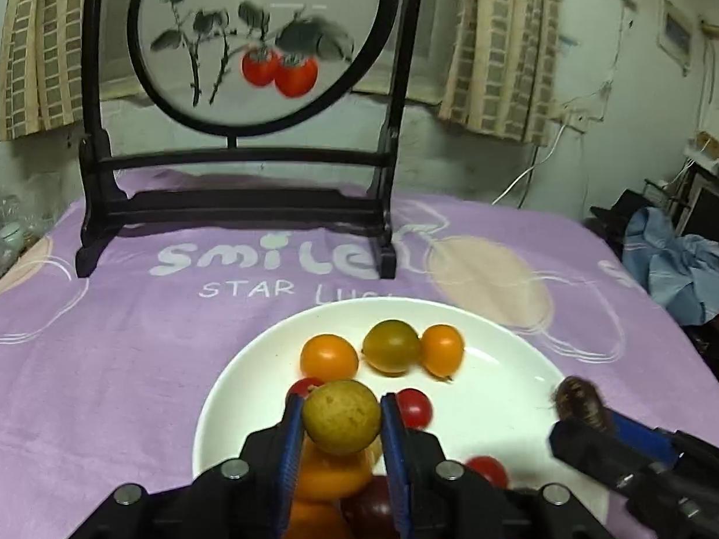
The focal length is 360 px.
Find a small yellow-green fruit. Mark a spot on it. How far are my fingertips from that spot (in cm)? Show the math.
Where the fingertips would meet: pixel (339, 404), depth ~ 13.1 cm
Small yellow-green fruit: pixel (340, 417), depth ~ 11.2 cm
Ahead = object depth - fingertip depth = 11.2 - 13.1 = -1.9 cm
Right of the fingertips ~ 0.0 cm
Down from the fingertips ~ -0.1 cm
Total distance = sqrt(ahead**2 + right**2 + down**2) = sqrt((-1.9)**2 + 0.0**2 + (-0.1)**2) = 1.9 cm
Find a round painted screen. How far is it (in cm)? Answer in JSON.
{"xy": [258, 31], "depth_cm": 25.7}
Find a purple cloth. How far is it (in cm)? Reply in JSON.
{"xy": [49, 383], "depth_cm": 20.3}
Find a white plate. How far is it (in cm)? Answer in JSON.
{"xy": [504, 383], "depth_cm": 25.5}
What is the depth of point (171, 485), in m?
0.175
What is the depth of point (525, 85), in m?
0.701
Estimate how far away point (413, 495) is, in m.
0.074
